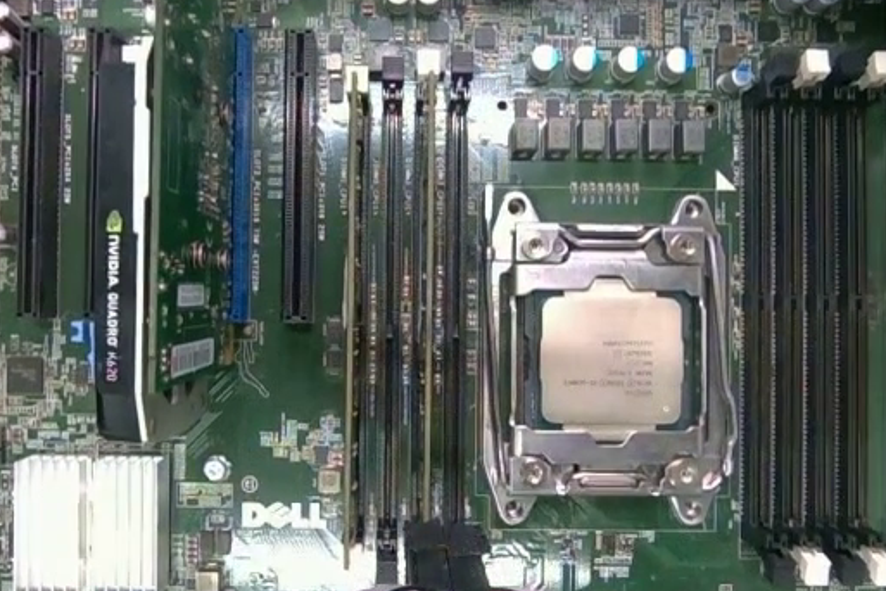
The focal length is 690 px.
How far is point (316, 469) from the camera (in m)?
0.214
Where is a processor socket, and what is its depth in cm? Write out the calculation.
Pixel: (605, 362)
Edges: (607, 492), (609, 224)
Span in the image = √((609 - 607)² + (492 - 224)²) = 268 px
Physical span ≈ 8.2 cm
Depth = focal length · physical span / span in the image = 690 · 8.2 / 268 = 21.1 cm
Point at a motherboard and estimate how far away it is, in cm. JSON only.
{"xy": [284, 453], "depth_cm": 21.4}
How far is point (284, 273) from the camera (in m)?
0.211
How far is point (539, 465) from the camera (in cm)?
20.8
